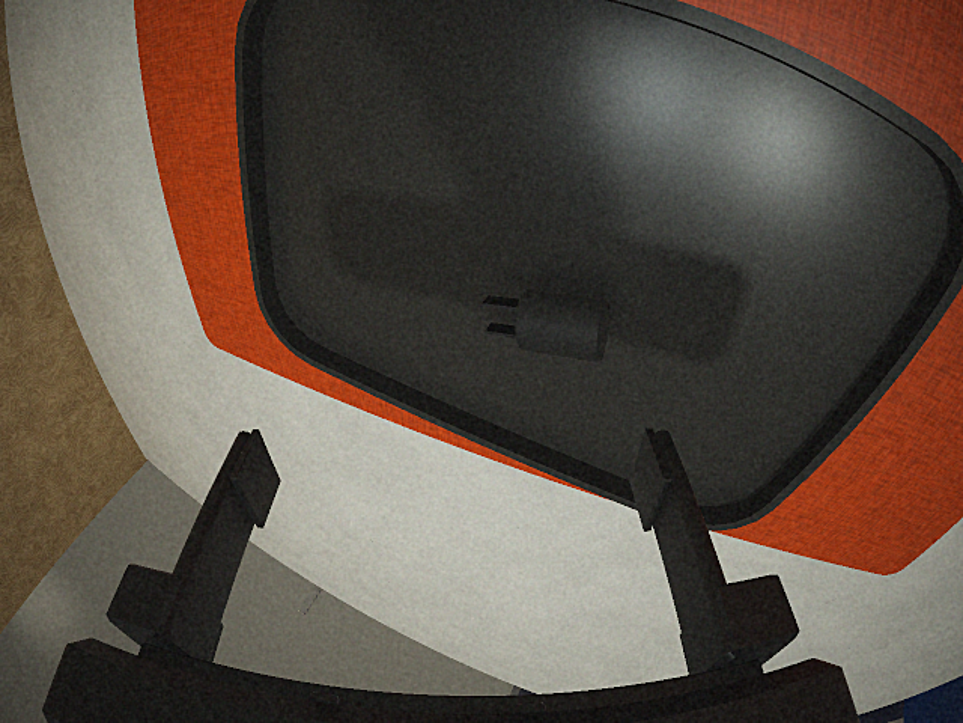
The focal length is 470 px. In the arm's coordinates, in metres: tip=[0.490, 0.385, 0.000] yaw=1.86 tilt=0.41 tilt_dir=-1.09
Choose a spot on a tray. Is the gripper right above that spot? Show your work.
Tray: at (610, 192)
Going straight down, the gripper lands at: (522, 336)
Error right in the image: about 0.023 m
Error up in the image: about 0.053 m
Image right, in the arm's axes = (cos(yaw), sin(yaw)) = (cos(1.86), sin(1.86)) = (-0.285, 0.958)
Image up, in the arm's axes = (-sin(yaw), cos(yaw)) = (-0.958, -0.285)
Move = error right * image right + error up * image up = 0.023 * (-0.285, 0.958) + 0.053 * (-0.958, -0.285) = (-0.057, 0.007) m
New position = tip + move = (0.490, 0.385) + (-0.057, 0.007) = (0.433, 0.392) m
Distance to move = sqrt((-0.057)^2 + 0.007^2) = 0.057 m
Lined up (within 0.02 m)? 0.057 >= 0.02, so no
